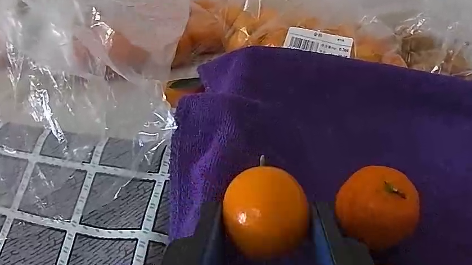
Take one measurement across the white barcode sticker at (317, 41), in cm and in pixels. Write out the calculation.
Physical size ≈ 5.7 cm
Endpoints: (286, 36), (351, 47)
Size in the image = √((351 - 286)² + (47 - 36)²) = 66 px
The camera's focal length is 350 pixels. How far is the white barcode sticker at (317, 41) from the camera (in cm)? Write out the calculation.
Depth = focal length · physical size / size in the image = 350 · 5.7 / 66 = 30.2 cm
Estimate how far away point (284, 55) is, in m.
0.24
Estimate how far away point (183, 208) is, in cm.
15.0
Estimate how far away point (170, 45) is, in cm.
22.7
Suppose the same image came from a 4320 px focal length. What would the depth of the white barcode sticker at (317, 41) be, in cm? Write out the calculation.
Depth = focal length · physical size / size in the image = 4320 · 5.7 / 66 = 373.1 cm
